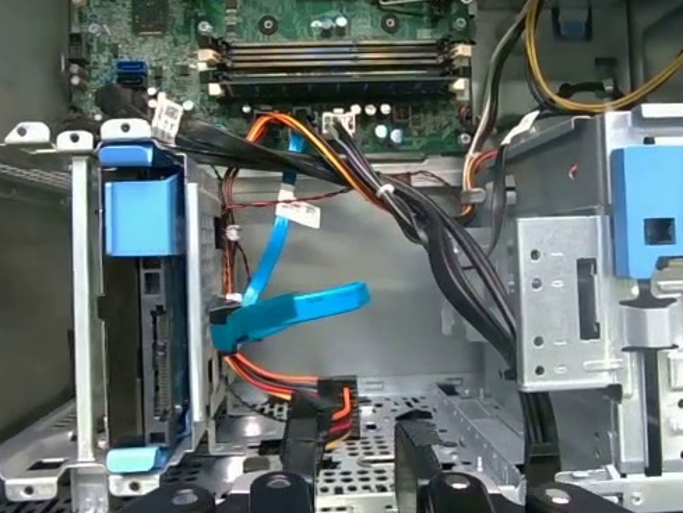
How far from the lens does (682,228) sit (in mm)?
190

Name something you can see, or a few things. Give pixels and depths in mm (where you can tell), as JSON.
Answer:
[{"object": "blue flat cable", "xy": [285, 311]}, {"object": "disk", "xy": [151, 311], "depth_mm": 196}]

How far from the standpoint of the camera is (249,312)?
0.235 metres

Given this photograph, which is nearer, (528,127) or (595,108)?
(528,127)

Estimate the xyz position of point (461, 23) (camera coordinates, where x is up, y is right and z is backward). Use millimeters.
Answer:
(143, 74, -336)

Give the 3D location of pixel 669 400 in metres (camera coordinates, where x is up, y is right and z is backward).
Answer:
(-0.051, 0.116, -0.201)

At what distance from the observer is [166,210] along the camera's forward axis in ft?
0.628

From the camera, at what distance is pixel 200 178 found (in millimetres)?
226

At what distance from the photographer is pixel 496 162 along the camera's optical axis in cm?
27.8

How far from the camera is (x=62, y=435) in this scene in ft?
0.747

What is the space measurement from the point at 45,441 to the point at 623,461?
8.64 inches

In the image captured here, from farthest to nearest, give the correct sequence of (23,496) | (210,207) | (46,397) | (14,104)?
(46,397) → (14,104) → (210,207) → (23,496)

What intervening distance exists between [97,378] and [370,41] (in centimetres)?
24.3

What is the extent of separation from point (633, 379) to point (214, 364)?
0.529ft

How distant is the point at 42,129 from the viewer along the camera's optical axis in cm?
18.6

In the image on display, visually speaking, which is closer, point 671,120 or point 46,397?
point 671,120

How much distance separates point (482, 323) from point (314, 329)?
14.4cm

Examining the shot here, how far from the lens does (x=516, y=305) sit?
0.199 meters
